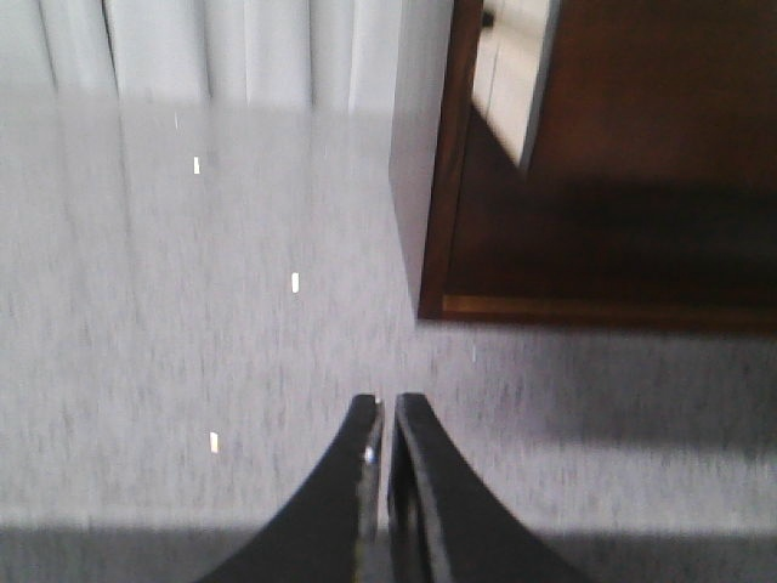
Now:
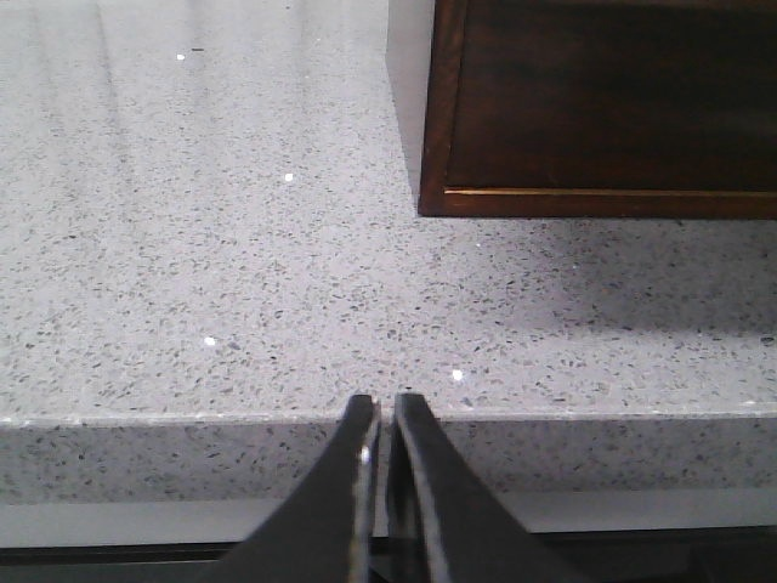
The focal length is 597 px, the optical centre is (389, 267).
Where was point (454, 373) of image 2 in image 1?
hidden
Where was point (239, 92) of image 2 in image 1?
[251, 202]
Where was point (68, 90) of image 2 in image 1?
[90, 195]
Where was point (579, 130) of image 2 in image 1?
[566, 250]
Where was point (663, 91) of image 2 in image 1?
[641, 219]
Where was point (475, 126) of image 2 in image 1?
[471, 243]
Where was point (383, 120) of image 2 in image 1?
[384, 232]
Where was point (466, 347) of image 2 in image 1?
hidden
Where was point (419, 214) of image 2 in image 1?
[418, 324]
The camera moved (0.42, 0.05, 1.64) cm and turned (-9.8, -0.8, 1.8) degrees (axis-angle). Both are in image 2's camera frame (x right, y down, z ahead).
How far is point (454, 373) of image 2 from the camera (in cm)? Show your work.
Match in image 1: hidden, so can't triangulate
Estimated depth ≈ 20.2 cm
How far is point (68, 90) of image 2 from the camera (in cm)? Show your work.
Match in image 1: (90, 195)
Lens distortion: small
Without the rotation = (90, 195) rotated by (9.8, 0.8, -1.8) degrees = (86, 99)
Parallax in x = 86 − 68 = 18 px
Pixels from centre = 86 − 389 = -303 px
Depth = (focal length × move right − pixels from centre × move ahead) / parallax = (597 × 0.42 − (-303) × 1.64) / 18 = (250.74 − (-496.92)) / 18 = 747.66 / 18 = 41.5 cm
